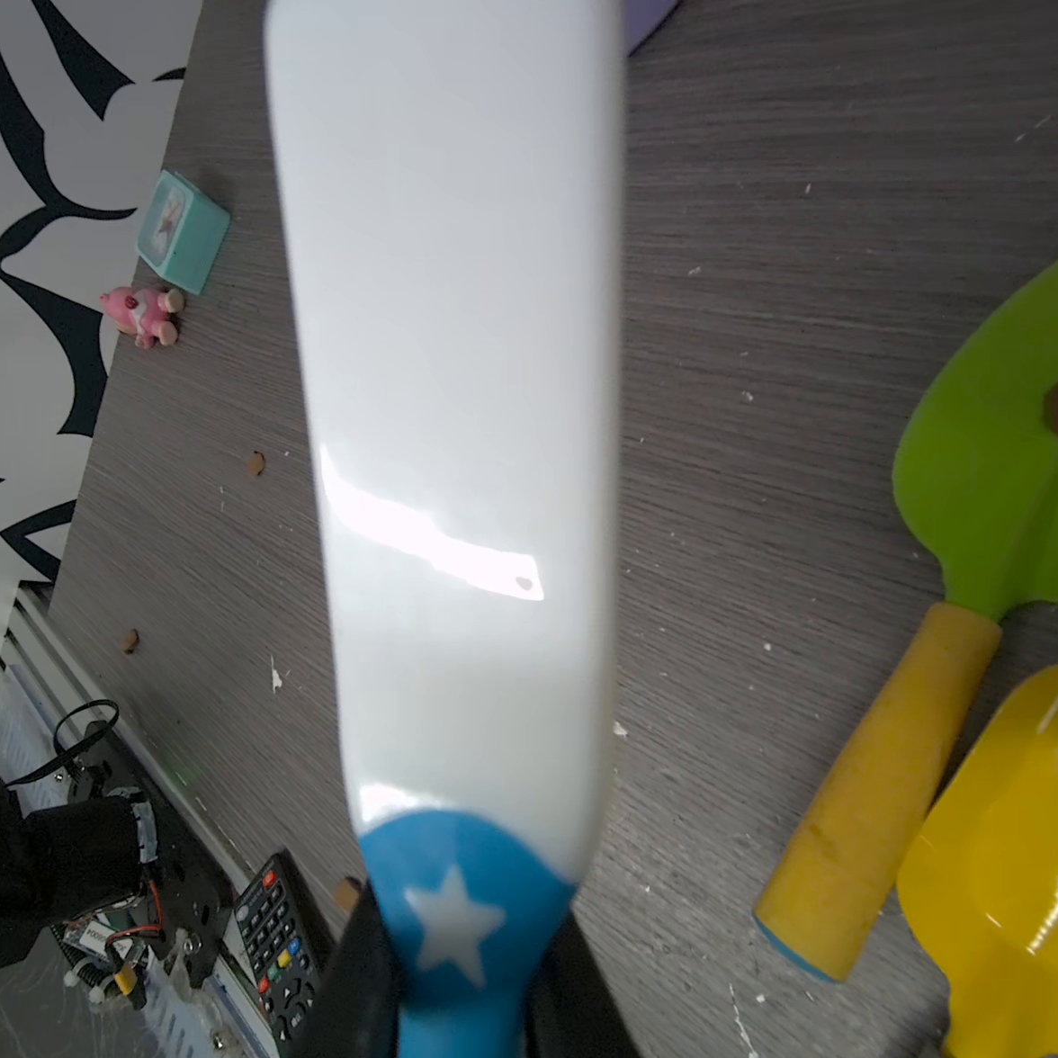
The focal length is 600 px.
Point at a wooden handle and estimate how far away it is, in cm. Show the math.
Position in the image: (822, 897)
Edges: (793, 959), (967, 610)
Apparent span = √((967 − 793)² + (959 − 610)²) = 390 px
Real span ≈ 10.1 cm
Depth = focal length × real span / apparent span = 600 × 10.1 / 390 = 15.5 cm
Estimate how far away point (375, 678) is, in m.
0.061
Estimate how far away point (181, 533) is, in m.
0.435
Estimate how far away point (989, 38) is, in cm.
18.5
